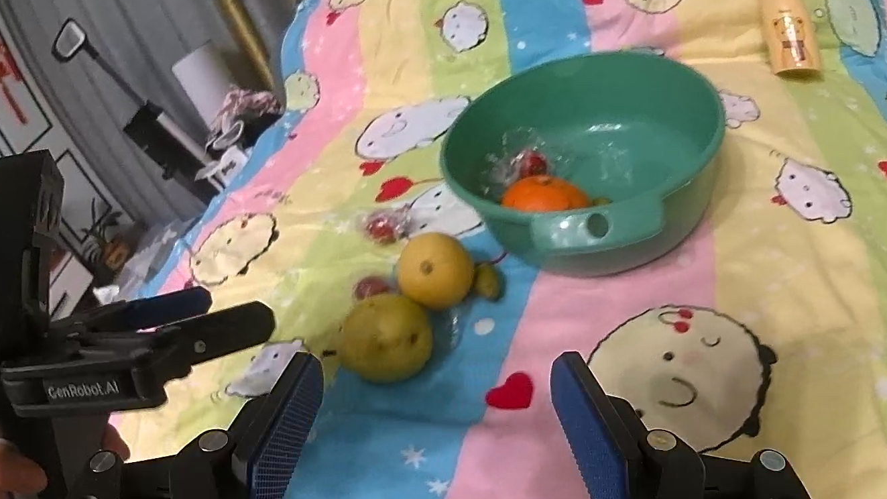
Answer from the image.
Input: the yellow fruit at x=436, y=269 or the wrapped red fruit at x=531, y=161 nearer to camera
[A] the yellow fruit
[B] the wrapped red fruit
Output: [A]
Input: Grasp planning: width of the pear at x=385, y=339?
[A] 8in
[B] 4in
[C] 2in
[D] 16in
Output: [C]
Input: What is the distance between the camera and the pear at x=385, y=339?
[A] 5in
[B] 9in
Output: [B]
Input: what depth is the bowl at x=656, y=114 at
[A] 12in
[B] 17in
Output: [A]
